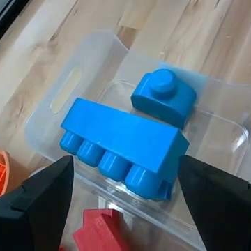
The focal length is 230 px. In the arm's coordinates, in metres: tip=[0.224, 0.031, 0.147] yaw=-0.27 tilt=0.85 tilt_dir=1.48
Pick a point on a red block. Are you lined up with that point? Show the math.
Red block: pixel (101, 229)
Going straight down, the gripper lands at: (138, 197)
Gap right in the picture: about -0.031 m
Gap up in the picture: about -0.023 m
Picture right, in the arm's axes = (cos(yaw), sin(yaw)) = (cos(-0.27), sin(-0.27)) = (0.964, -0.267)
Picture up, in the arm's axes = (-sin(yaw), cos(yaw)) = (0.267, 0.964)
Move = gap right * picture right + gap up * picture up = -0.031 * (0.964, -0.267) + (-0.023) * (0.267, 0.964) = (-0.036, -0.014) m
New position = tip + move = (0.224, 0.031) + (-0.036, -0.014) = (0.188, 0.017) m
Length of the move = sqrt((-0.036)^2 + (-0.014)^2) = 0.039 m
Lined up (within 0.02 m)? 0.039 >= 0.02, so no
